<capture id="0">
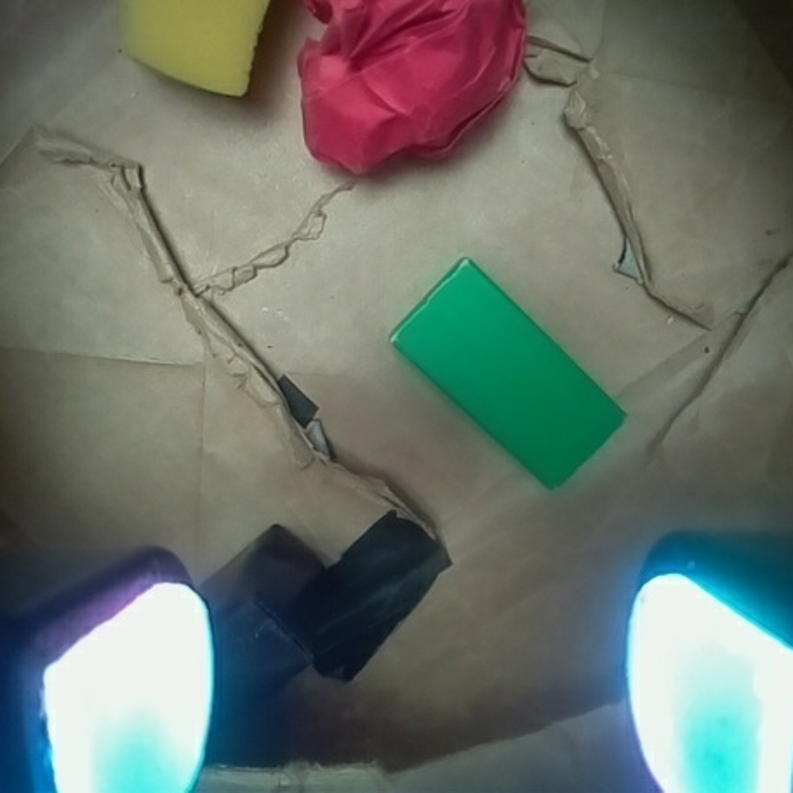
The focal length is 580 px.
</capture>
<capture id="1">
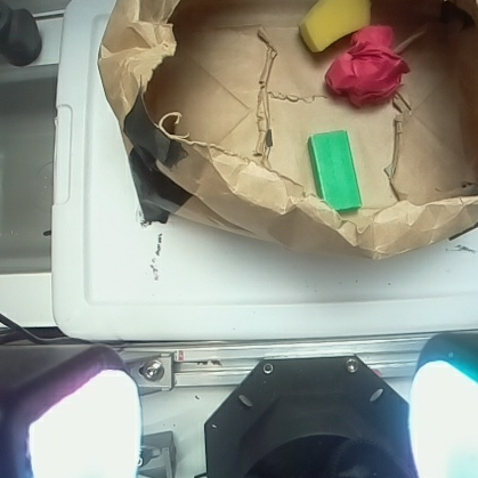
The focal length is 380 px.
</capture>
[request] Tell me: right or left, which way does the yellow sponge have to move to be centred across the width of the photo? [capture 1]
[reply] left
